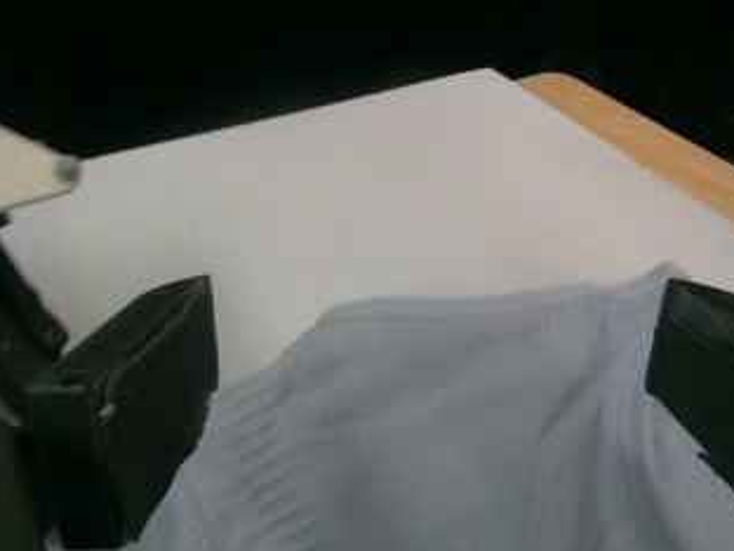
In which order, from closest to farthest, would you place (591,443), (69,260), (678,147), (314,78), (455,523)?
(455,523) → (591,443) → (69,260) → (678,147) → (314,78)

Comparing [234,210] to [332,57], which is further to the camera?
[332,57]

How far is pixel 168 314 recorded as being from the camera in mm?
77

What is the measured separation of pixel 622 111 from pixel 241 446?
18.55 inches

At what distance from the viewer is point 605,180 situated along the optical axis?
37.2 cm

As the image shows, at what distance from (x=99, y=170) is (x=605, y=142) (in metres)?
0.397

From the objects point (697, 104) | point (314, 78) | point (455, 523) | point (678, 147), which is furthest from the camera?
point (697, 104)

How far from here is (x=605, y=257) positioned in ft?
1.027

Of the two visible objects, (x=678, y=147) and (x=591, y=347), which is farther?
(x=678, y=147)

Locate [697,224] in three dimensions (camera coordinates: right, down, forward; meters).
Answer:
(0.221, -0.034, 0.334)

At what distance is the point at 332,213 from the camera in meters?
0.351

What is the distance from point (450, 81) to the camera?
0.493 meters

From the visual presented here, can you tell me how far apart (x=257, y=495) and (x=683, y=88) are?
144.8 centimetres

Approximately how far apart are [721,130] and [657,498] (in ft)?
4.601

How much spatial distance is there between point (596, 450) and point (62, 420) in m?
0.189

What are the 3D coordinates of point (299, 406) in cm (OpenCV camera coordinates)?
(-2.7, 5.2, 20.4)

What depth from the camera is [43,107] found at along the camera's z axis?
518mm

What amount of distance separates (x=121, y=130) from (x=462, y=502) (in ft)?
1.809

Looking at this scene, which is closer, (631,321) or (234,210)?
(631,321)

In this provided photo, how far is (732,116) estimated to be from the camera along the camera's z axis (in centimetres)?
121.6

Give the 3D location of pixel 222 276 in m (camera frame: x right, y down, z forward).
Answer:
(-0.086, 0.001, 0.308)

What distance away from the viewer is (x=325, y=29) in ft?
2.151

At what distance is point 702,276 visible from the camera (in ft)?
0.980
